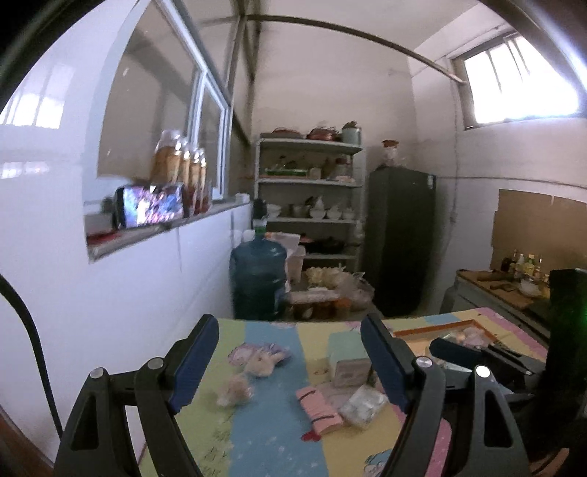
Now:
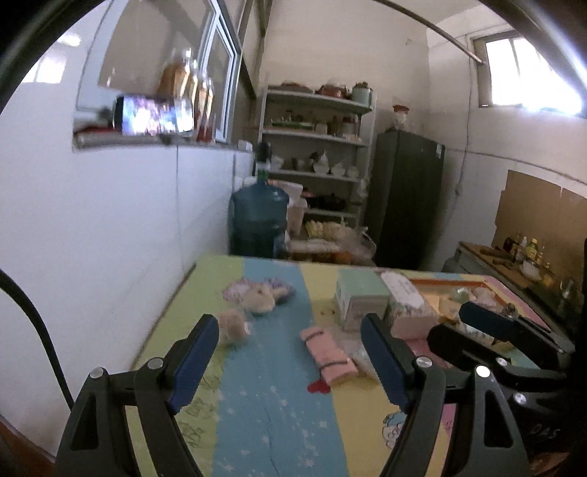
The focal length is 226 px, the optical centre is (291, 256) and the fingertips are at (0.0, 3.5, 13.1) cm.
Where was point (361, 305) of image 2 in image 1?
[347, 367]
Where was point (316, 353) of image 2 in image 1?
[308, 409]
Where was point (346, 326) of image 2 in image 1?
[336, 383]
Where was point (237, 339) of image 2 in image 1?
[242, 401]
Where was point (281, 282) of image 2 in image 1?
[279, 348]
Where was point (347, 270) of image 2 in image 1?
[336, 334]
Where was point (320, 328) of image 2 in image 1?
[313, 388]
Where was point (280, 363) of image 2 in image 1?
[279, 418]
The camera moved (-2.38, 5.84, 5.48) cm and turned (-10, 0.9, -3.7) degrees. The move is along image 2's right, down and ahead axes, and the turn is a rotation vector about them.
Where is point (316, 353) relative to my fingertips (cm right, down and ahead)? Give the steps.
In image 1: (308, 409)
Lens distortion: large, but it has little effect on this depth
With the camera's turn undone = (308, 409) rotated by (10, -0.9, 3.7) degrees = (295, 358)
Parallax in x = 295 - 316 = -21 px
Pixels from centre = 295 - 291 = 4 px
Depth = (focal length · move right - pixels from centre · move ahead) / parallax = (226 · (-2.38) - 4 · 5.48) / (-21) = (-537.88 - 21.92) / (-21) = -559.8 / (-21) = 26.7 cm
Right of the camera ≈ 3.1 cm
Down from the camera ≈ 12.3 cm
From the fingertips = (right, down, depth) - fingertips = (3.1, 12.3, 26.7) - (0.0, 3.5, 13.1) = (3.1, 8.8, 13.6) cm
Would closing now pinch that exact spot? no
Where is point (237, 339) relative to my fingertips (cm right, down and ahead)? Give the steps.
In image 1: (242, 401)
Lens distortion: too large to triangulate
Estimated depth ≈ 27.3 cm
Right of the camera ≈ -7.1 cm
Down from the camera ≈ 10.8 cm
From the fingertips = (right, down, depth) - fingertips = (-7.1, 10.8, 27.3) - (0.0, 3.5, 13.1) = (-7.1, 7.3, 14.2) cm
Would closing now pinch that exact spot? no
